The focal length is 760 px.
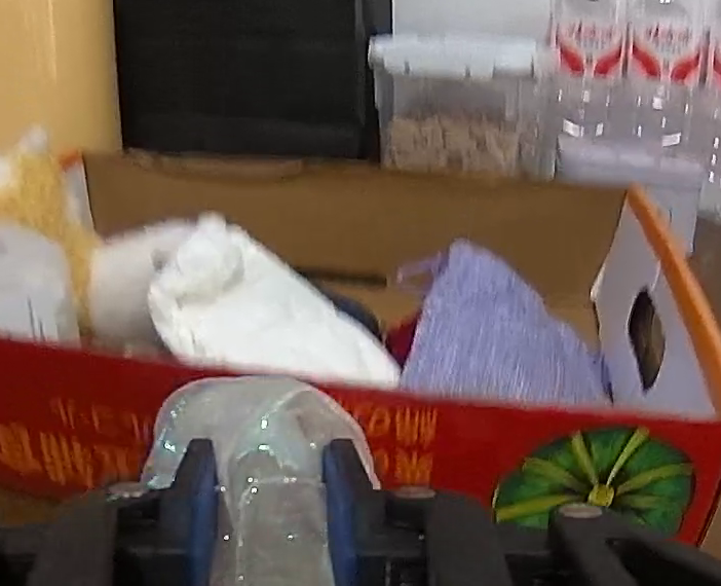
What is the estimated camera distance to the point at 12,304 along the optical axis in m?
0.24

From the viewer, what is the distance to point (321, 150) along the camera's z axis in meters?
0.56

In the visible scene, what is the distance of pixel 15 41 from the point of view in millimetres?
448

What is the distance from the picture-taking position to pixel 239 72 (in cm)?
56.0

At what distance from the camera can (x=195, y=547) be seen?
0.310 feet

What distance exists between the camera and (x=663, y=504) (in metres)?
0.20

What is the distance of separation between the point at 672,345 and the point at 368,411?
13.2 centimetres

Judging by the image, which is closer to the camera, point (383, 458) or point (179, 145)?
point (383, 458)

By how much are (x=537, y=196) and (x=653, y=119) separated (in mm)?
215

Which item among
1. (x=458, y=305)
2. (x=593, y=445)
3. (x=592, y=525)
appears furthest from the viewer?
(x=458, y=305)

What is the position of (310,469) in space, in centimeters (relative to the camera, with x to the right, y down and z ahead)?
(-0.8, 3.1, 13.3)

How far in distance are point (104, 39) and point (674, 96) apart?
426mm

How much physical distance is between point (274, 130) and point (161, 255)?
0.27m

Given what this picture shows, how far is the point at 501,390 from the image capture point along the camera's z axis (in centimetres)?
27.5

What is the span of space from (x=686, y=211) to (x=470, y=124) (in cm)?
16.4

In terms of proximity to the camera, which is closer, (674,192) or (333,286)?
(333,286)

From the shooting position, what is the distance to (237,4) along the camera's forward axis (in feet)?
1.77

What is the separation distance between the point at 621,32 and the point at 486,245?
0.821ft

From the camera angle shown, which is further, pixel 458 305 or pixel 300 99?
pixel 300 99

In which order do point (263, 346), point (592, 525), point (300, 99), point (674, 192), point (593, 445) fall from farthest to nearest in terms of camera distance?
point (300, 99)
point (674, 192)
point (263, 346)
point (593, 445)
point (592, 525)

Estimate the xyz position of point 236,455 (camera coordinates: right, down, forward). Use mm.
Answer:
(-22, 29, 134)

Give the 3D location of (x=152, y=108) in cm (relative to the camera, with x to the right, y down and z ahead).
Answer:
(-16.7, -15.0, 59.3)

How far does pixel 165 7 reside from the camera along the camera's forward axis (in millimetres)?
559
